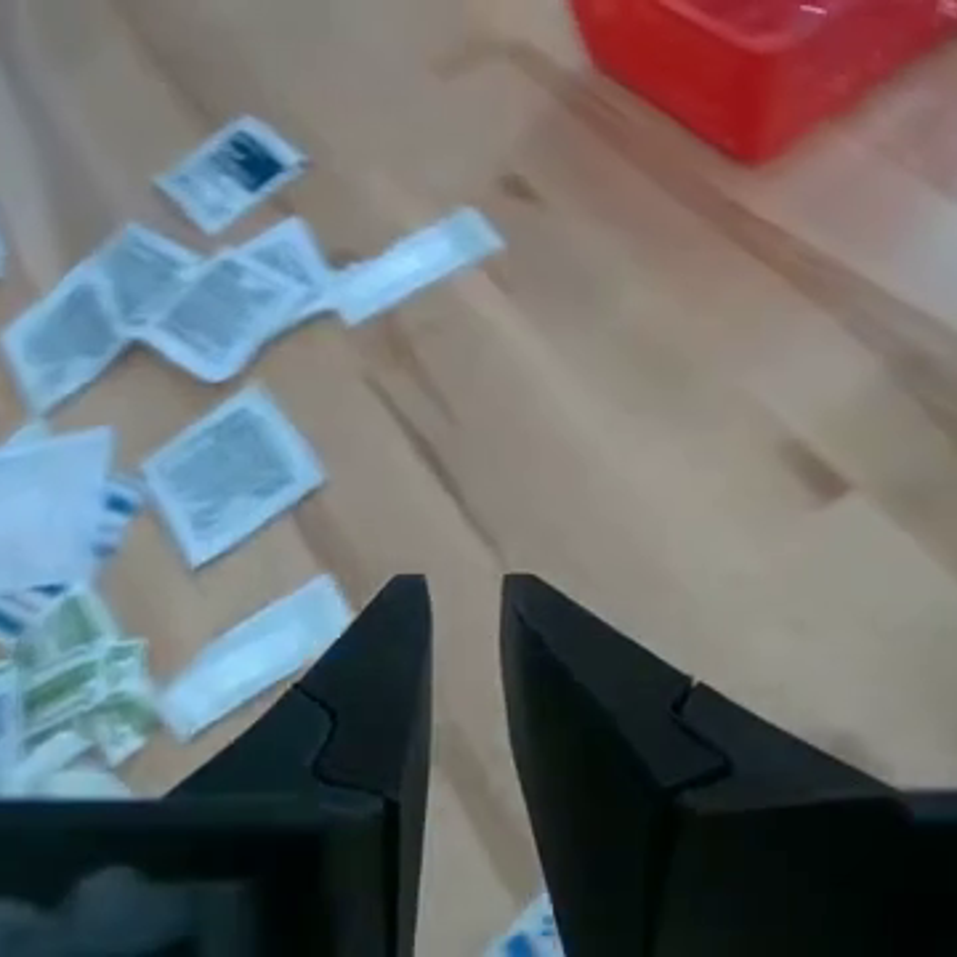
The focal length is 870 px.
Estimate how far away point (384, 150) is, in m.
0.33
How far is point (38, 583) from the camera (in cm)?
27.7
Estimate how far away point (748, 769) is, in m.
0.06
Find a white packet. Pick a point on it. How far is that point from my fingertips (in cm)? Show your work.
Where the fingertips would meet: pixel (485, 627), depth: about 10.9 cm
White packet: pixel (461, 240), depth: about 30.1 cm
Ahead = object depth - fingertip depth = 30.1 - 10.9 = 19.2 cm
Right of the fingertips: about 1.0 cm
Down from the fingertips: about -10.1 cm
Distance = sqrt(ahead^2 + right^2 + down^2) = sqrt(19.2^2 + 1.0^2 + (-10.1)^2) = 21.7 cm
